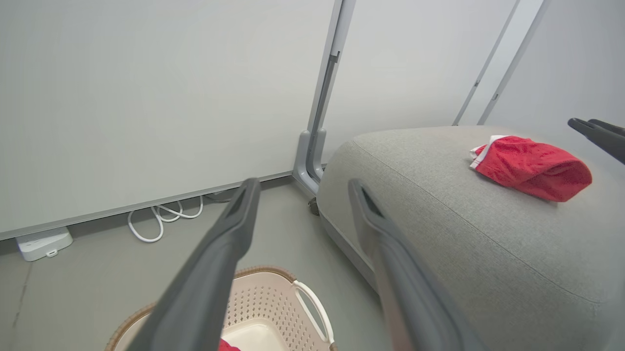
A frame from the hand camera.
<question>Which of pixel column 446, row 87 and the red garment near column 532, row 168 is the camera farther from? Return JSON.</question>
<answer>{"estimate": "pixel column 446, row 87"}</answer>
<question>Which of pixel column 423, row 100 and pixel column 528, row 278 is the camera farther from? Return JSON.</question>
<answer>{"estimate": "pixel column 423, row 100"}</answer>
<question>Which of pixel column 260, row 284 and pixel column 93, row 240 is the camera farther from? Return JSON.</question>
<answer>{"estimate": "pixel column 93, row 240"}</answer>
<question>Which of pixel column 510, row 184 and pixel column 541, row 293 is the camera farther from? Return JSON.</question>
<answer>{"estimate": "pixel column 510, row 184"}</answer>
